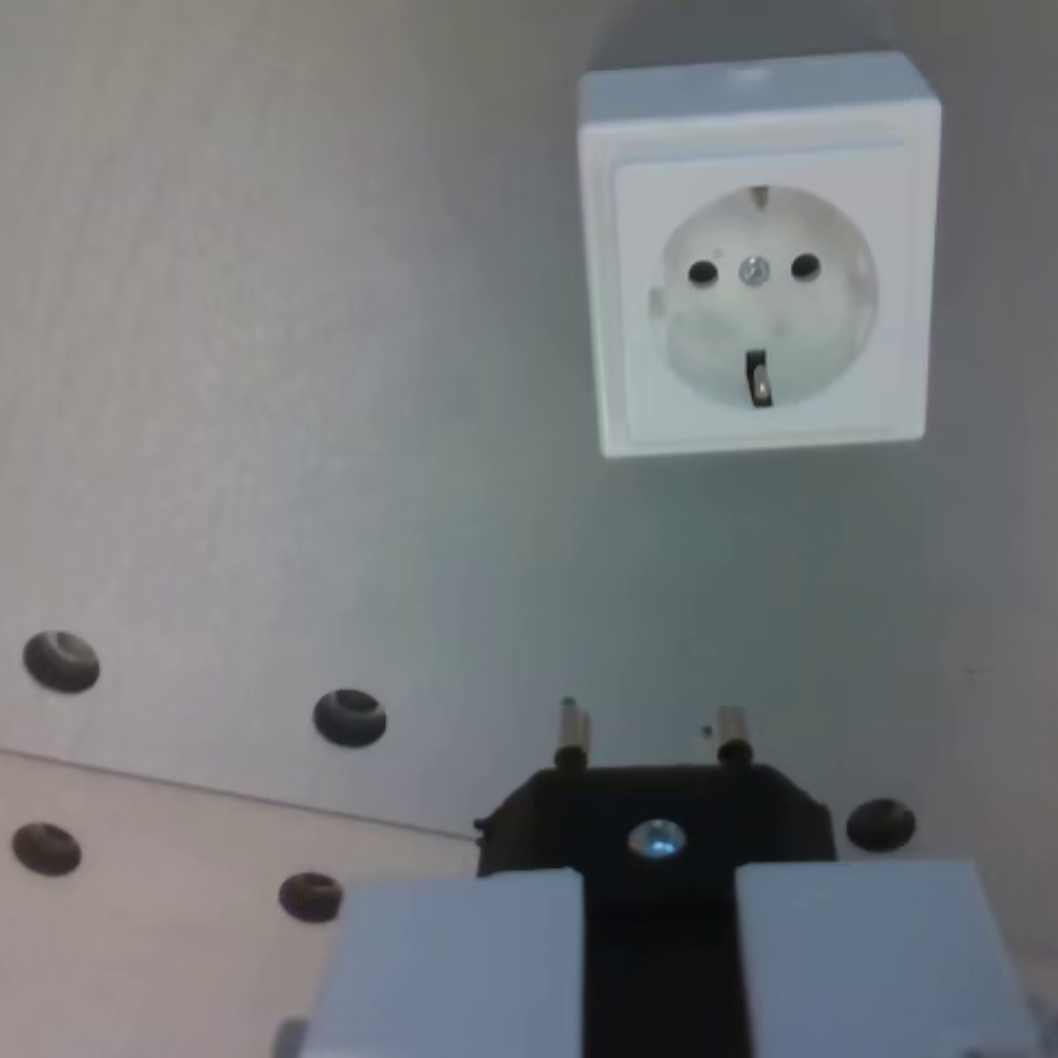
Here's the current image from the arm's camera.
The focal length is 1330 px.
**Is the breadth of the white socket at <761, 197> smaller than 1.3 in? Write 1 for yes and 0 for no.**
0

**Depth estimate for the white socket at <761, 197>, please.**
9.0 in

